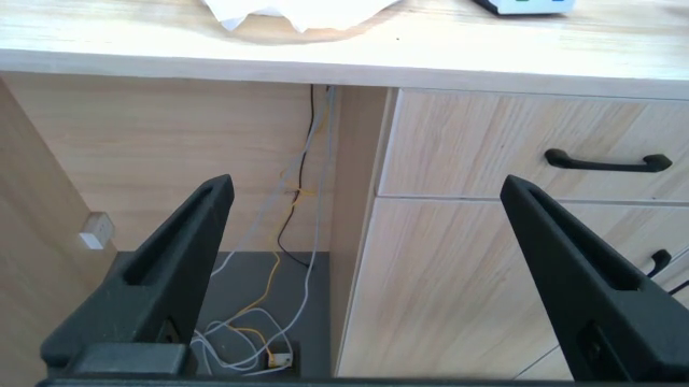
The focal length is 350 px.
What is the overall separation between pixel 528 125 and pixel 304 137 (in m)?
0.625

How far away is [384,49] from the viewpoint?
301mm

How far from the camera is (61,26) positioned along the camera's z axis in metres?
0.306

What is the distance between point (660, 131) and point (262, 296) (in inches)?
40.74

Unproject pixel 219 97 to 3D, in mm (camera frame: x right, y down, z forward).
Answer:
(-277, -240, 811)

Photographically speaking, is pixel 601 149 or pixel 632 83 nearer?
pixel 632 83

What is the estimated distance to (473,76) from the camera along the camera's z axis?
0.963 ft

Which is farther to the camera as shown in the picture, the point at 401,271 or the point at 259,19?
the point at 401,271

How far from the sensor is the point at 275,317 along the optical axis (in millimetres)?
1096

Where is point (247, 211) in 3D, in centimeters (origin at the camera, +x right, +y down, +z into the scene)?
(-28.7, 2.8, 109.2)

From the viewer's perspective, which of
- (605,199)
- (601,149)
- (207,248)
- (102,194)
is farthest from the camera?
(102,194)

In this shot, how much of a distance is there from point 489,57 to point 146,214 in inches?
42.78

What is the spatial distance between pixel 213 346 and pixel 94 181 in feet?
1.890

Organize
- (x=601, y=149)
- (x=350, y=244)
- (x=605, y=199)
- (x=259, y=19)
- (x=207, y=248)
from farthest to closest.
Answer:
(x=350, y=244), (x=605, y=199), (x=601, y=149), (x=259, y=19), (x=207, y=248)

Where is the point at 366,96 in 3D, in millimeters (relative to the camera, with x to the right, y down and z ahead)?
(30, -125, 417)

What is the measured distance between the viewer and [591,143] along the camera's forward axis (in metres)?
0.357

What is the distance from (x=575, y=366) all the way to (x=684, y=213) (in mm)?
555

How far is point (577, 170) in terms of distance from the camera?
0.392 meters

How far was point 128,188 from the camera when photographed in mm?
1010

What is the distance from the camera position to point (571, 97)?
31.4 centimetres

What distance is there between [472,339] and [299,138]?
1.951 feet

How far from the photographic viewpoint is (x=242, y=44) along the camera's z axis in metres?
0.301

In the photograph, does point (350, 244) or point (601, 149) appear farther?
point (350, 244)
